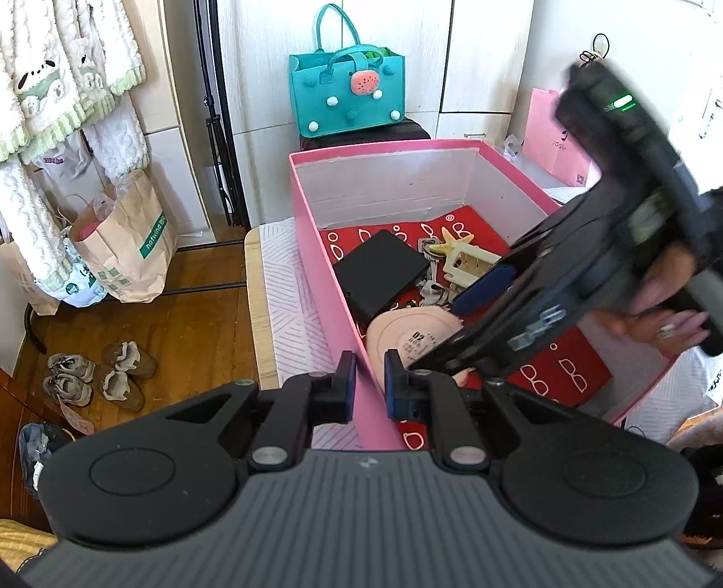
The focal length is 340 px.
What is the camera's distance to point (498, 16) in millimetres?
833

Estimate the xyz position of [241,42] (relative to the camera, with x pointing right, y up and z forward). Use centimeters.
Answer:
(-34.2, 65.5, 71.2)

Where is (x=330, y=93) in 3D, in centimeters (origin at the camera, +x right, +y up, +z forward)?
(-8.8, 46.6, 74.8)

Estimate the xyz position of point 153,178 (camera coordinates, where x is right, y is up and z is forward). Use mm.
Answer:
(-767, 367, 1001)

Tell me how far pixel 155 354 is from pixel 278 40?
1.063m

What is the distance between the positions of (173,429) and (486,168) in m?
0.355

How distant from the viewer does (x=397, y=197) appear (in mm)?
347

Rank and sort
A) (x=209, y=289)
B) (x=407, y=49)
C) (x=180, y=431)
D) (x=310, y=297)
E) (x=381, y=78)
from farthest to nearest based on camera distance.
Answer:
1. (x=209, y=289)
2. (x=407, y=49)
3. (x=381, y=78)
4. (x=310, y=297)
5. (x=180, y=431)

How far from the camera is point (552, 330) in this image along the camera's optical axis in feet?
0.432

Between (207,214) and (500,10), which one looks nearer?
(500,10)

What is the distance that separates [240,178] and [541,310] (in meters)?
1.069

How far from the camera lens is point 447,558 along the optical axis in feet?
0.118

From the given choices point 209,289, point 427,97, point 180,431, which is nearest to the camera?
point 180,431

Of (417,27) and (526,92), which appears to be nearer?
(417,27)

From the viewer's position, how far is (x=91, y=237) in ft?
2.241

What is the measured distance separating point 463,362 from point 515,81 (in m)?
1.323

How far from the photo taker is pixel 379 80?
2.511 feet

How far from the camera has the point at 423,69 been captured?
37.08 inches

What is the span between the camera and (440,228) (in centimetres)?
36.4

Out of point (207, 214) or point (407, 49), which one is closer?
point (407, 49)

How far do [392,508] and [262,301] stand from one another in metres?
0.273

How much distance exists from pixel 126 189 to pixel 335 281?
95.4 cm

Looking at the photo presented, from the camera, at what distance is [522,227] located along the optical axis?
30.5 cm
